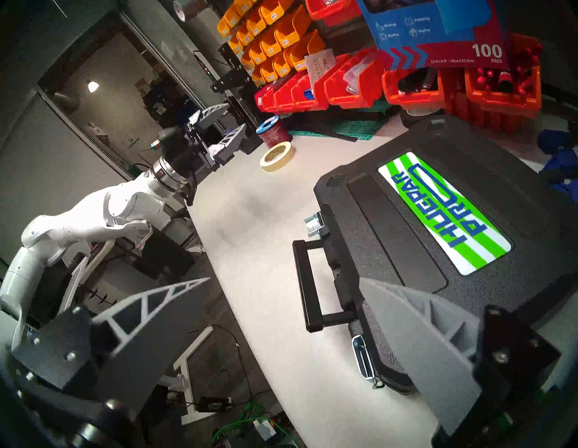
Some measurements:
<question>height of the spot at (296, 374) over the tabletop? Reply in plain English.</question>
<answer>Measured up from the tabletop, the spot at (296, 374) is at 0.000 m.</answer>
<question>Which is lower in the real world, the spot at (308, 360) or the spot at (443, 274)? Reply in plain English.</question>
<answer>Of the spot at (308, 360) and the spot at (443, 274), the spot at (308, 360) is lower.</answer>
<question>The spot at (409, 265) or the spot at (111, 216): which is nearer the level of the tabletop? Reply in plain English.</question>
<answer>The one that's lower is the spot at (409, 265).</answer>
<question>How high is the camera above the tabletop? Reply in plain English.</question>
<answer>The camera is 0.279 m above the tabletop.</answer>
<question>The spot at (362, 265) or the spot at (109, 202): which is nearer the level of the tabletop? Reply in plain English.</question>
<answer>The one that's lower is the spot at (362, 265).</answer>
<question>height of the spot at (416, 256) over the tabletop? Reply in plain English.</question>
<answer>The spot at (416, 256) is 0.109 m above the tabletop.</answer>
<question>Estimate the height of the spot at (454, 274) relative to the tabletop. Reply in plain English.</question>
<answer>Measured up from the tabletop, the spot at (454, 274) is at 0.109 m.</answer>
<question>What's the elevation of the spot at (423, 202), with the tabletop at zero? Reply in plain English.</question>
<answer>Measured up from the tabletop, the spot at (423, 202) is at 0.109 m.</answer>
